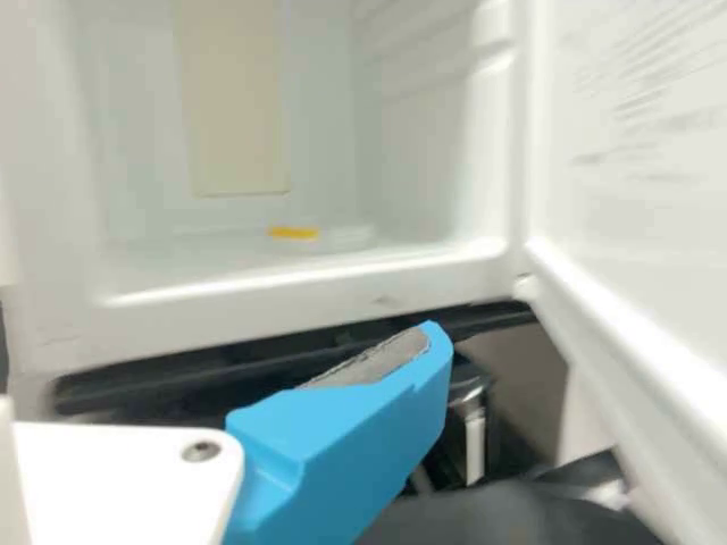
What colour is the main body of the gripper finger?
Bright blue
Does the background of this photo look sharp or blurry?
Blurry
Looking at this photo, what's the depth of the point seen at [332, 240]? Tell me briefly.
Somewhere near 38.1 centimeters.
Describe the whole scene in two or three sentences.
A white, fridge-like compartment stands with its door swung open to the right, and it is nearly empty apart from a small yellow item and something pale beside it. A blue gripper finger with a grey pad reaches in from the bottom of the view, next to a white part with a screw. Dark objects are visible below the compartment.
